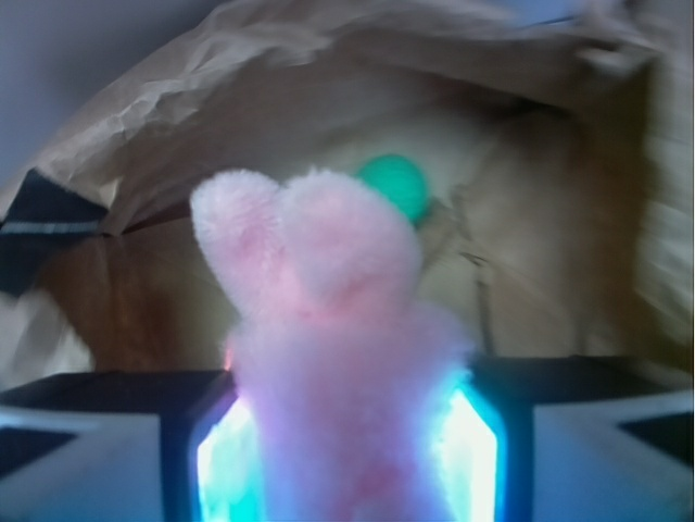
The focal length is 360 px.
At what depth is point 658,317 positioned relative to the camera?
0.116m

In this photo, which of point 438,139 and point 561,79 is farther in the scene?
point 438,139

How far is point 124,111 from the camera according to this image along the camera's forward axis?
0.089m

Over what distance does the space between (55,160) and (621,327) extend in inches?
9.80

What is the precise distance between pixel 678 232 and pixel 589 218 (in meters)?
0.094

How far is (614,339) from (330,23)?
0.201 metres

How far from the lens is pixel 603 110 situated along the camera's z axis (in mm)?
117

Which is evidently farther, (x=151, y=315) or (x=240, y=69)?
(x=151, y=315)

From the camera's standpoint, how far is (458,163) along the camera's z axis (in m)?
0.196

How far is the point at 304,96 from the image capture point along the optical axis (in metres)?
0.171

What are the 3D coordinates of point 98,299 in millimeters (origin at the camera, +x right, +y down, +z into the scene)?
(-119, 17, 179)

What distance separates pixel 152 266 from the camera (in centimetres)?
20.4

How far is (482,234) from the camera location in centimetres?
19.8

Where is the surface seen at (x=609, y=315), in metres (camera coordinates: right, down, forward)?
(0.150, 0.027, 0.183)

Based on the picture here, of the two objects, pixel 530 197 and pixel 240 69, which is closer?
pixel 240 69

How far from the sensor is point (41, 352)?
102 millimetres

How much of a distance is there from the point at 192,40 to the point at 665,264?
0.159 meters

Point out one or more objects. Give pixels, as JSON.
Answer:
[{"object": "soft pink plush bunny", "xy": [326, 359]}]
